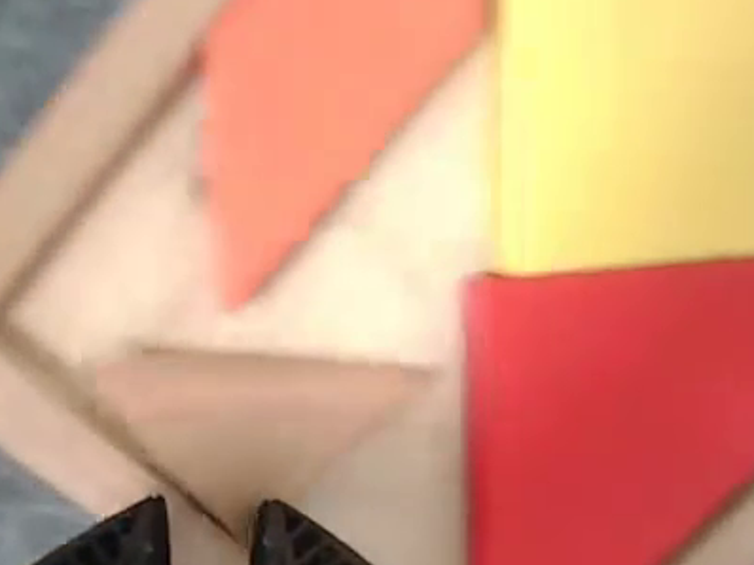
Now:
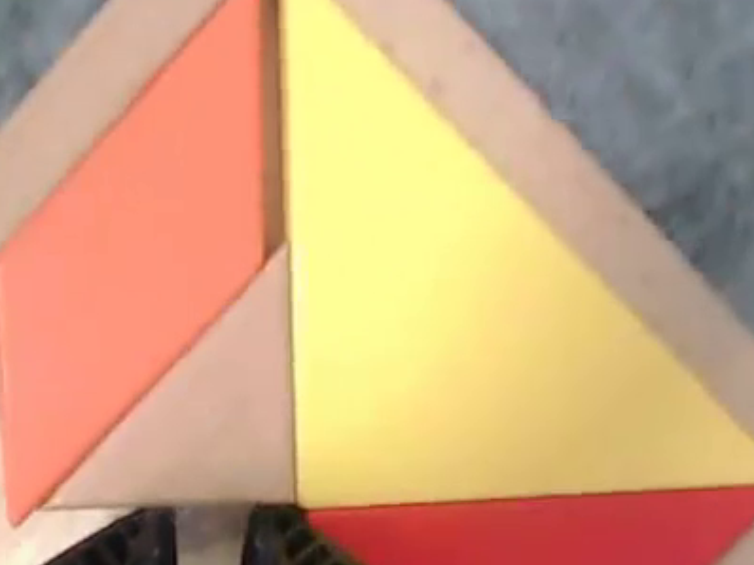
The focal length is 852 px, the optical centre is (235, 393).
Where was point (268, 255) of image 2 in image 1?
[483, 25]
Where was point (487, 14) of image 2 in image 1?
out of view
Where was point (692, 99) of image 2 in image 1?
out of view
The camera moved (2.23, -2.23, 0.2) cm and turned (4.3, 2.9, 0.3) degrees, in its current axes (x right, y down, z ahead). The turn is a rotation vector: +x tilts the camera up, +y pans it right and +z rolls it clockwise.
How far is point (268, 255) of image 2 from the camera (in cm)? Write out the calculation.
In image 1: (483, 25)
Lens distortion: small
Corrected for the turn = (483, 25) rotated by (-4.3, -2.9, -0.3) degrees = (429, 102)
Parallax in x = 429 - 268 = 161 px
Pixels from centre = 429 - 235 = 194 px
Depth = (focal length * move right - pixels from centre * move ahead) / parallax = (852 * 2.23 - 194 * 0.2) / 161 = (1899.96 - 38.8) / 161 = 1861.16 / 161 = 11.6 cm
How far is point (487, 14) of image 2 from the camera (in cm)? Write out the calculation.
In image 1: out of view, so can't triangulate
Estimated depth ≈ 11.5 cm
